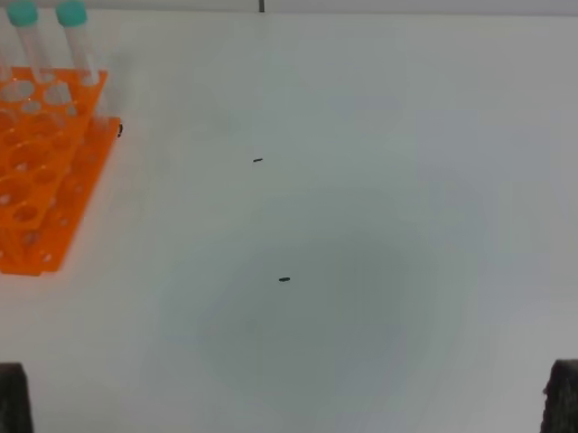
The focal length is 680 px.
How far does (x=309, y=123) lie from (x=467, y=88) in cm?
14.5

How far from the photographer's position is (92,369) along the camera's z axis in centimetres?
42.6

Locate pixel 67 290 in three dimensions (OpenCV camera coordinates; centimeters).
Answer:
(-15.3, 5.1, 46.9)

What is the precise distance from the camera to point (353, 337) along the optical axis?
439mm

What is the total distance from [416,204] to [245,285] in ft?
0.480

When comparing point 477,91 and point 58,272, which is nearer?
point 58,272

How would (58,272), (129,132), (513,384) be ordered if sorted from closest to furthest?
1. (513,384)
2. (58,272)
3. (129,132)

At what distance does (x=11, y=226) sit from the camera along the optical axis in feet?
1.435

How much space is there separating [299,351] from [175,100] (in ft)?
0.933

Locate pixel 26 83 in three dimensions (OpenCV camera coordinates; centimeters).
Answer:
(-21.3, -10.8, 55.4)

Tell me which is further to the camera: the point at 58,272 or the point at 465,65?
the point at 465,65

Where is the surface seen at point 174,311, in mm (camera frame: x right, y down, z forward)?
(-77, 64, 455)

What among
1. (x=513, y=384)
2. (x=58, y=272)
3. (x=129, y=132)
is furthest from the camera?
(x=129, y=132)

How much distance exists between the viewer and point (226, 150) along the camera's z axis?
1.853 ft

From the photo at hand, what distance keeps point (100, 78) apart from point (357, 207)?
0.747ft

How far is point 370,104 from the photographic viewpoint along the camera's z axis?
601 mm

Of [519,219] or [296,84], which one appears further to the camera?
[296,84]

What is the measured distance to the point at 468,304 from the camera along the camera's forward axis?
455mm

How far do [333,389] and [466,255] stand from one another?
143mm

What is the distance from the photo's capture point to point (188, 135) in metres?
0.579

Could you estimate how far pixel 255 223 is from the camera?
20.03 inches

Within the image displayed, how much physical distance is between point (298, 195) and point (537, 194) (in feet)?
0.586

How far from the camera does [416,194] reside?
20.71 inches
